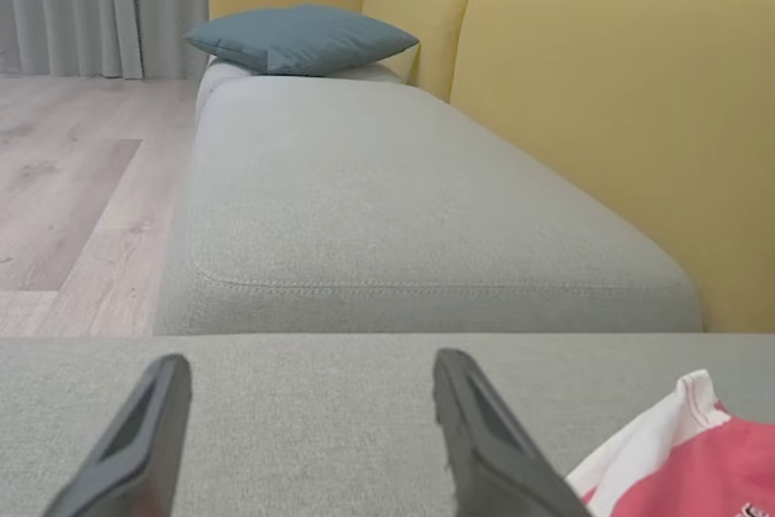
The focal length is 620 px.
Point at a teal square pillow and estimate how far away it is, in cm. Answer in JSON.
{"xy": [299, 39], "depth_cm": 156.1}
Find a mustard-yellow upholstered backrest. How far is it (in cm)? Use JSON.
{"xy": [764, 114], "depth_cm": 60.8}
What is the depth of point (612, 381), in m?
0.377
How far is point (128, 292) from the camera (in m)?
1.251
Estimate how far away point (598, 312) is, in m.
0.605
